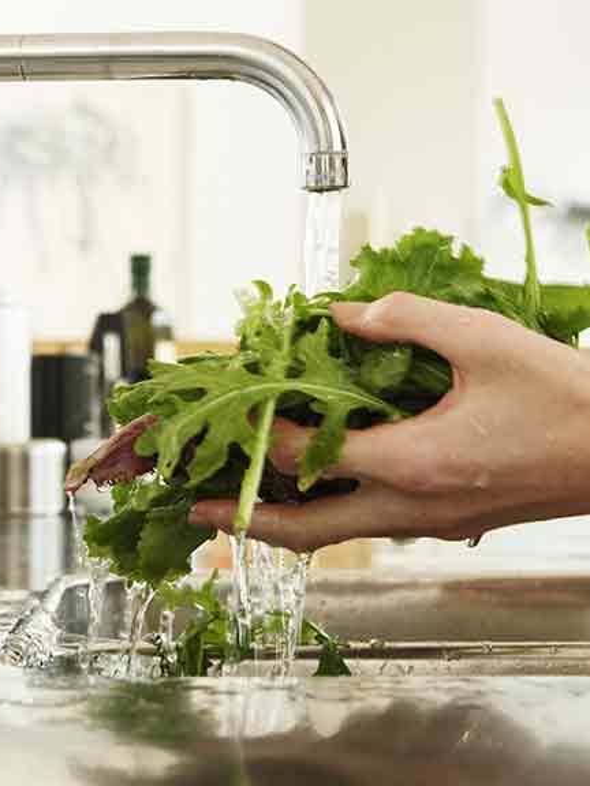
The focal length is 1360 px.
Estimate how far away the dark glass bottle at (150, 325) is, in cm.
276.4
